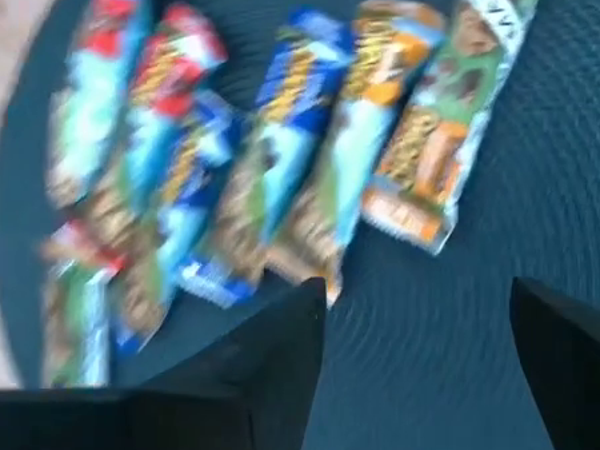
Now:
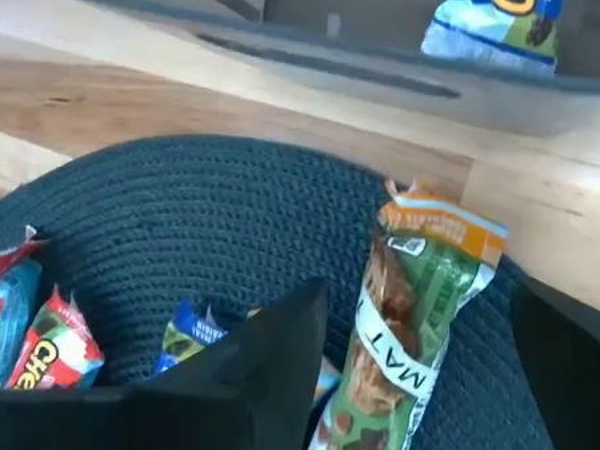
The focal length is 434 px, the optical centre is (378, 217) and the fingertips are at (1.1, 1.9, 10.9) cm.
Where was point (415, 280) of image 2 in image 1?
out of view
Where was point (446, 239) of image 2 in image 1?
out of view
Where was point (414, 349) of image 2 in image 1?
out of view
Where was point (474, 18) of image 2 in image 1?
out of view
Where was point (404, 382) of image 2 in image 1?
[502, 28]
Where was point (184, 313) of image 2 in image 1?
[300, 13]
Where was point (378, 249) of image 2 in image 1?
out of view
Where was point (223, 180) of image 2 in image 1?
out of view
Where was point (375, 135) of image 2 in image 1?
out of view
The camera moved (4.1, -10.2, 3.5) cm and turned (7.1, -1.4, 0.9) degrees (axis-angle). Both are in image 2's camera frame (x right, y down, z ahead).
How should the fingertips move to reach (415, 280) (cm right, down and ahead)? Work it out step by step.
Same point in image 1: out of view, so can't triangulate
Estimated depth ≈ 13.0 cm
Right of the camera = (x - centre x) * depth / focal length = (415 - 378) * 13.0 / 434 = 1.1 cm
Down from the camera = (y - centre y) * depth / focal length = (280 - 217) * 13.0 / 434 = 1.9 cm
From the fingertips = (right, down, depth) - fingertips = (1.1, 1.9, 13.0) - (1.1, 1.9, 10.9) = (0.0, 0.0, 2.1) cm
If I closed now, would that point be between the fingertips? no
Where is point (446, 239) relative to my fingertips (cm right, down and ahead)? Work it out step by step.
Same point in image 1: out of view, so can't triangulate
Estimated depth ≈ 13.0 cm
Right of the camera = (x - centre x) * depth / focal length = (446 - 378) * 13.0 / 434 = 2.0 cm
Down from the camera = (y - centre y) * depth / focal length = (239 - 217) * 13.0 / 434 = 0.7 cm
From the fingertips = (right, down, depth) - fingertips = (2.0, 0.7, 13.0) - (1.1, 1.9, 10.9) = (0.9, -1.2, 2.1) cm
If I closed now, would that point be between the fingertips? no
